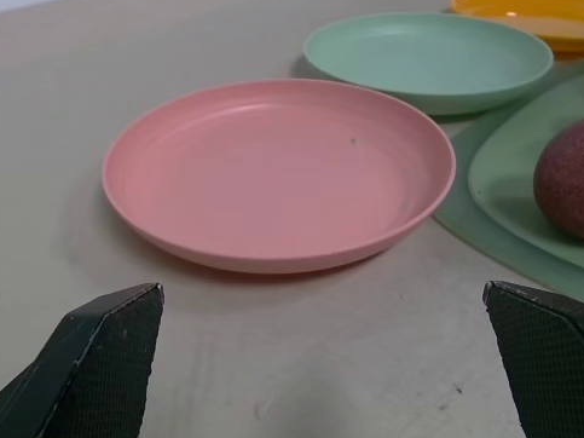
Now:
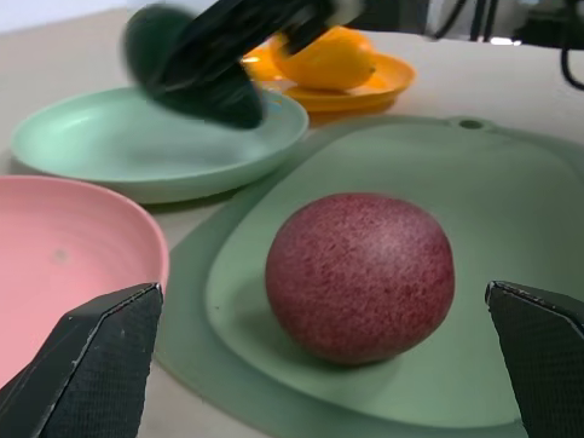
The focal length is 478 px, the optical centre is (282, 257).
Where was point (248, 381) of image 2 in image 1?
[507, 241]
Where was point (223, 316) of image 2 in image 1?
[483, 198]
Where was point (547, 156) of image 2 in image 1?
out of view
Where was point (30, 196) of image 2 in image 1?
[327, 96]
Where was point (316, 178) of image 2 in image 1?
[557, 109]
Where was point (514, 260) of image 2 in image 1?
out of view
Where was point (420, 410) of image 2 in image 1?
out of view
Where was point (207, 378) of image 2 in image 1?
[476, 234]
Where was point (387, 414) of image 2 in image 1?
out of view
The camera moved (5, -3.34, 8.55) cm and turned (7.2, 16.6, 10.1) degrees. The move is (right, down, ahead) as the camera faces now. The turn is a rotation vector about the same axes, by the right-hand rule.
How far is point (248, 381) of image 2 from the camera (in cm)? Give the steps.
Same point in image 1: (507, 241)
Lens distortion: small
Corrected for the turn = (507, 241) rotated by (-7.2, -16.6, -10.1) degrees = (354, 276)
Disparity in x = 354 - 248 = 106 px
Pixels from centre = 354 - 282 = 72 px
Depth = (focal length * move right - pixels from centre * move ahead) / disparity = (478 * 5 - 72 * 8.55) / 106 = (2390 - 615.6) / 106 = 1774.4 / 106 = 16.7 cm
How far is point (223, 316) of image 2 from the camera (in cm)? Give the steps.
Same point in image 1: (483, 198)
Lens distortion: small
Corrected for the turn = (483, 198) rotated by (-7.2, -16.6, -10.1) degrees = (326, 241)
Disparity in x = 326 - 223 = 103 px
Pixels from centre = 326 - 282 = 44 px
Depth = (focal length * move right - pixels from centre * move ahead) / disparity = (478 * 5 - 44 * 8.55) / 103 = (2390 - 376.2) / 103 = 2013.8 / 103 = 19.6 cm
